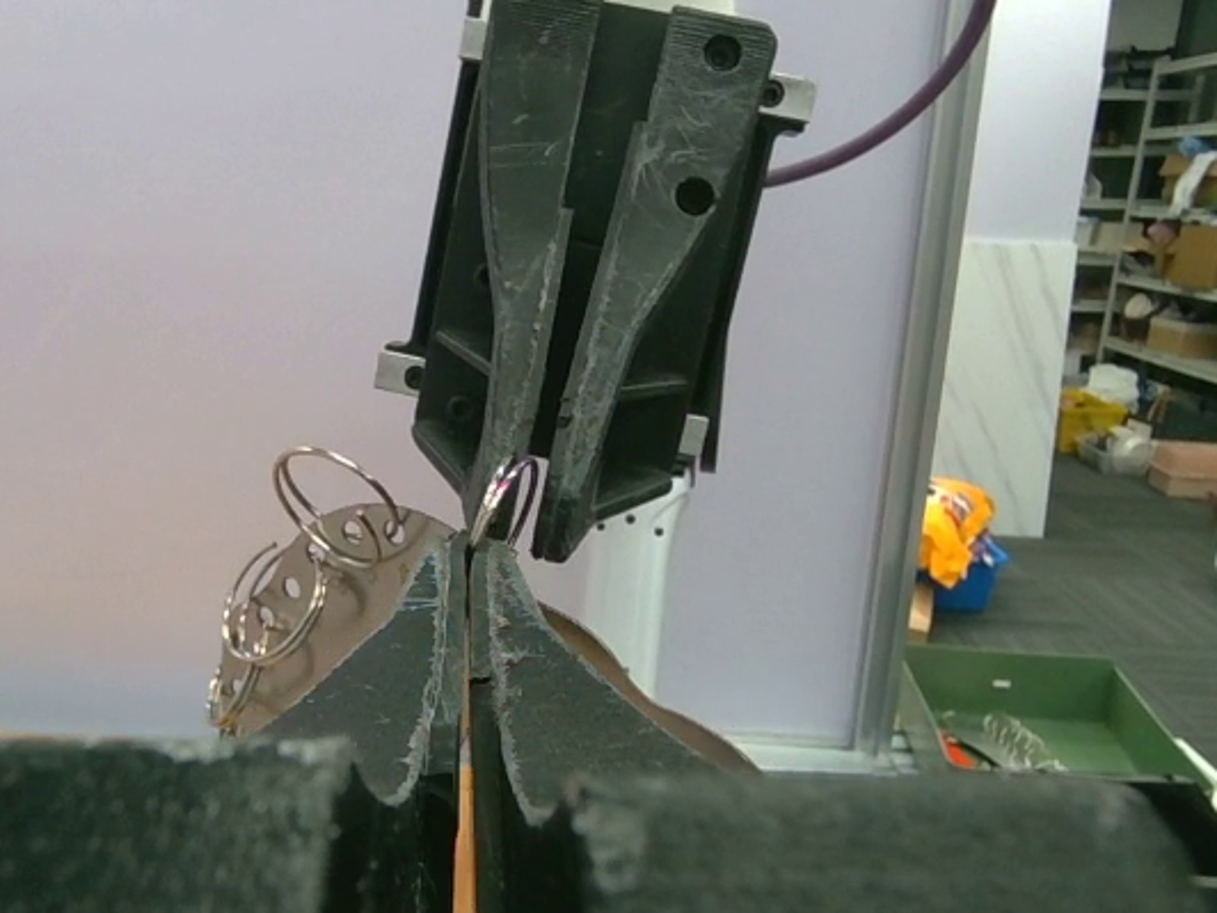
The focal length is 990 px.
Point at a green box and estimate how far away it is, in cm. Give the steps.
Position in the image: (1067, 696)
Endpoints: (900, 705), (1153, 716)
Size in pixels = √((1153 - 900)² + (716 - 705)²) = 253 px
True size ≈ 20.8 cm
Depth = focal length × true size / size in pixels = 990 × 20.8 / 253 = 81.4 cm
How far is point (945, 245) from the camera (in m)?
0.760
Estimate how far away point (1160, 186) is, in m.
5.347
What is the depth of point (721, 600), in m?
0.857
